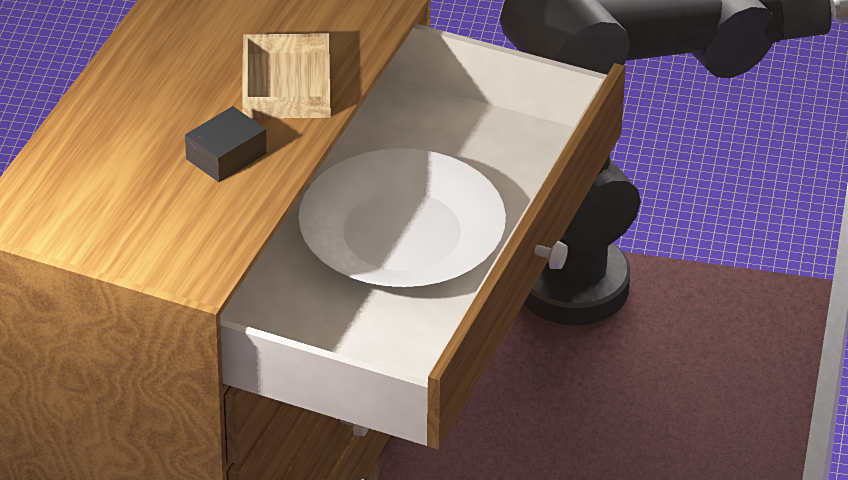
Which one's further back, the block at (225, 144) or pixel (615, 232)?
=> pixel (615, 232)
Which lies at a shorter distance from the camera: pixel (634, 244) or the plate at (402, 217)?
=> the plate at (402, 217)
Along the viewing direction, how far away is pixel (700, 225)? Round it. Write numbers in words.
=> five hundred twenty-nine centimetres
